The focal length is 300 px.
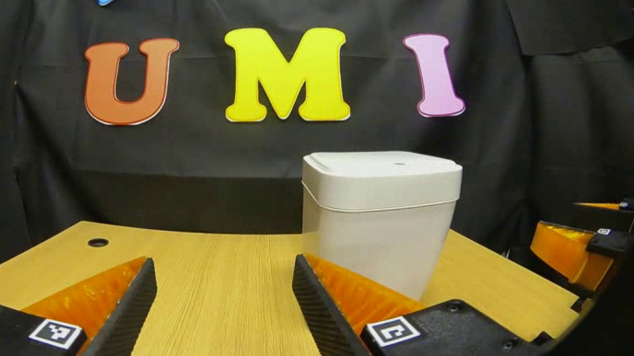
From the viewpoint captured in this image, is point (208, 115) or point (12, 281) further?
point (208, 115)

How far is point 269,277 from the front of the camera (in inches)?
20.42

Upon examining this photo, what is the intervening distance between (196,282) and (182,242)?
189 mm

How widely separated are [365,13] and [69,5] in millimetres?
1033

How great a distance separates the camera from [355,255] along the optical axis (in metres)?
0.336

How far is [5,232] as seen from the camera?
0.513m

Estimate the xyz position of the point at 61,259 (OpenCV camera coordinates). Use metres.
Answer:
(-0.479, 0.216, 0.403)

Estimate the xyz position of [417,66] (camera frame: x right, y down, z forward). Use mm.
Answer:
(339, -372, 836)

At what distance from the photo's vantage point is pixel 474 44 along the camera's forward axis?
0.781 m

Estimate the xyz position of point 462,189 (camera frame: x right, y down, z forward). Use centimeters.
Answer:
(46.3, 5.4, 85.5)

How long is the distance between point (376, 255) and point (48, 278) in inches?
20.88

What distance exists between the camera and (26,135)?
1.899ft

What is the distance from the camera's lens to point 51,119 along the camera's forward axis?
610mm

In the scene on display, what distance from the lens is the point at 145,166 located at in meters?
0.719

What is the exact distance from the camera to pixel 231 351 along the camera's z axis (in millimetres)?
311

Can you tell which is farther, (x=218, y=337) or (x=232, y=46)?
(x=232, y=46)

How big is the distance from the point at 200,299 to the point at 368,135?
68.1 cm

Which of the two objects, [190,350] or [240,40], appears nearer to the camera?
[190,350]

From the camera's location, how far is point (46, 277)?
0.331 meters

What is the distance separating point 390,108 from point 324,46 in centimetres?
29.1

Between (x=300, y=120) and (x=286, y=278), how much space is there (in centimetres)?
49.7
